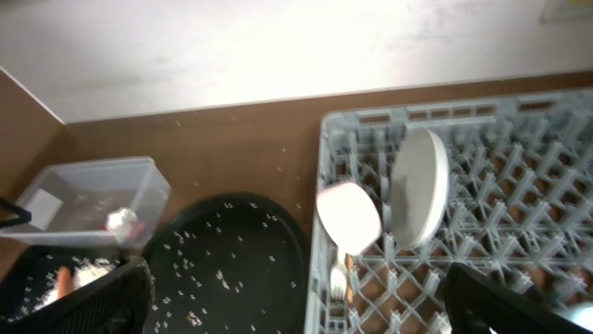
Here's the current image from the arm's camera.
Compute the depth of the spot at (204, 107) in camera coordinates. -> It's about 909 millimeters away.
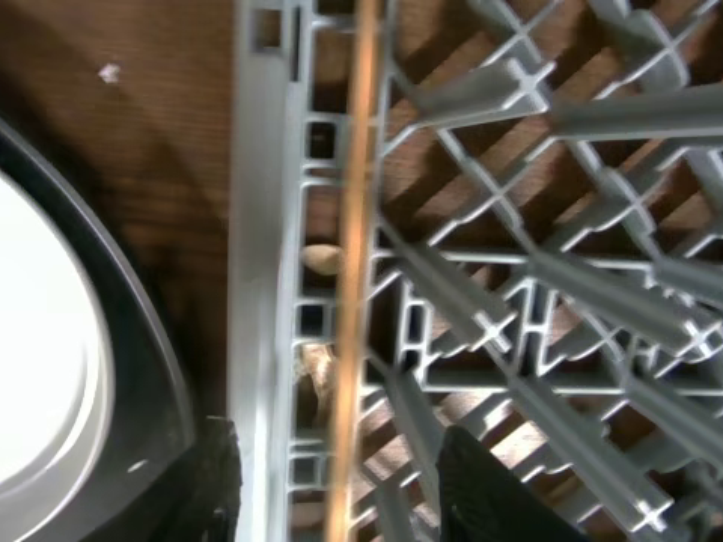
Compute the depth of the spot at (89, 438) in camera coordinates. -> It's about 185 millimeters away.
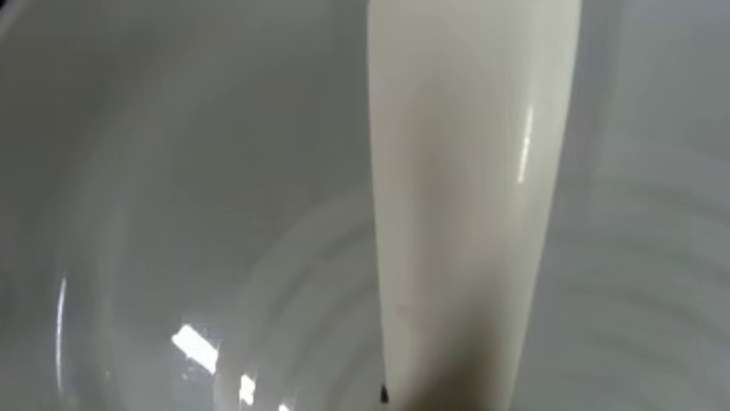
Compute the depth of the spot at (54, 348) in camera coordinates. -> It's about 108 millimeters away.
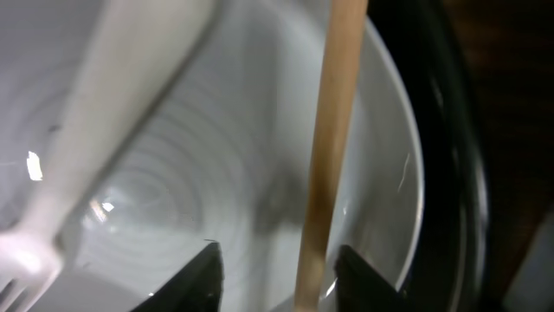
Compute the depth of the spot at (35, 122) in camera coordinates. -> It's about 94 millimeters away.
